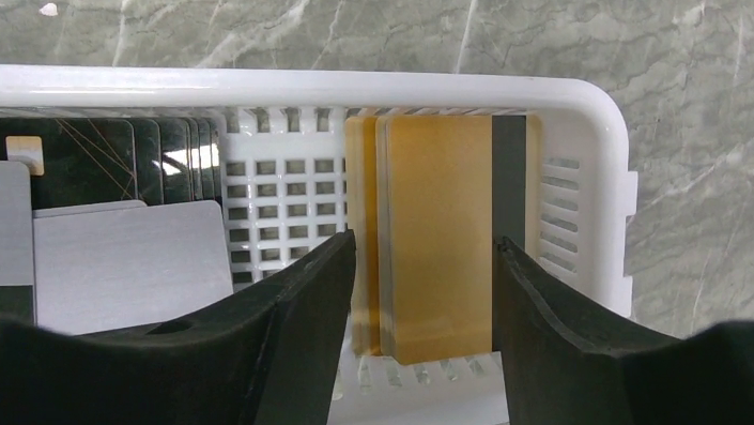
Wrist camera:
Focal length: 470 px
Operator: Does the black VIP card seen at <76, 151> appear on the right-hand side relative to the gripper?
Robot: no
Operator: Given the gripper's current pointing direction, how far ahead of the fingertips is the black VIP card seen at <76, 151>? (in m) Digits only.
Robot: 0.01
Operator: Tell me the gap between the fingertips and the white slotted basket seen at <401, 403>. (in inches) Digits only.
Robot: 2
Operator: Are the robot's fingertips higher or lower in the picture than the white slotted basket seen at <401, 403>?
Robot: higher
